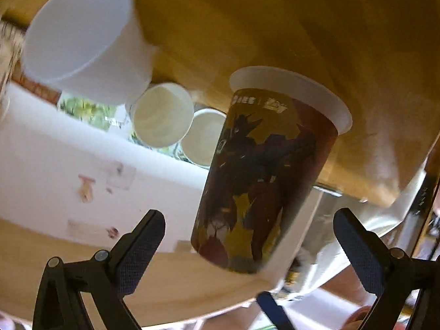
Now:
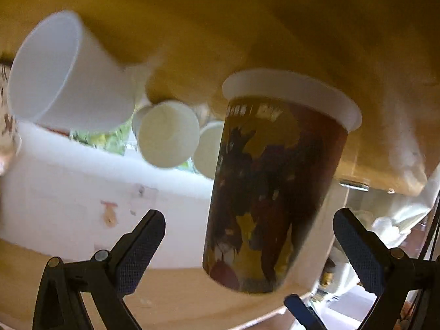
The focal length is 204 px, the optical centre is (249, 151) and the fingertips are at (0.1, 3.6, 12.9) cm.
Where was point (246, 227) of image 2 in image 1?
[242, 207]
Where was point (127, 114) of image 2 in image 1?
[138, 92]
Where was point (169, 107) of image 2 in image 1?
[168, 89]
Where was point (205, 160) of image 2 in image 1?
[193, 145]
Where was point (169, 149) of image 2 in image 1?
[161, 130]
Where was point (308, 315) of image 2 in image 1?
[278, 311]
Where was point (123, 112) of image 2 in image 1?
[136, 88]
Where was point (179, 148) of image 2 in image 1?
[170, 130]
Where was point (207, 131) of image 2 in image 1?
[197, 116]
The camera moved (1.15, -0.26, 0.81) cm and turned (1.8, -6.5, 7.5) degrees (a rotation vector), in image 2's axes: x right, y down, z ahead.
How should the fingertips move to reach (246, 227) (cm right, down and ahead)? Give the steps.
In image 1: (242, 207)
Lens distortion: small
Without the rotation = (242, 207) rotated by (-1.8, 6.5, -7.5) degrees = (273, 213)
Disparity in x = 273 − 246 = 27 px
Pixels from centre = 273 − 249 = 24 px
Depth = (focal length × move right − pixels from centre × move ahead) / disparity = (204 × 1.15 − 24 × 0.81) / 27 = (234.6 − 19.44) / 27 = 215.16 / 27 = 8.0 cm
Right of the camera ≈ -0.1 cm
Down from the camera ≈ 3.2 cm
From the fingertips = (right, down, depth) − fingertips = (-0.1, 3.2, 8.0) − (0.1, 3.6, 12.9) = (-0.2, -0.4, -4.9) cm
Between the fingers? maybe
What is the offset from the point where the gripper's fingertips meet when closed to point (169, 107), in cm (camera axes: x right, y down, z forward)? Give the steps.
In image 1: (168, 89)
Lens distortion: too large to triangulate
Estimated depth ≈ 17.5 cm
Right of the camera ≈ -7.4 cm
Down from the camera ≈ -4.1 cm
From the fingertips = (right, down, depth) − fingertips = (-7.4, -4.1, 17.5) − (0.1, 3.6, 12.9) = (-7.5, -7.7, 4.6) cm
Between the fingers? no
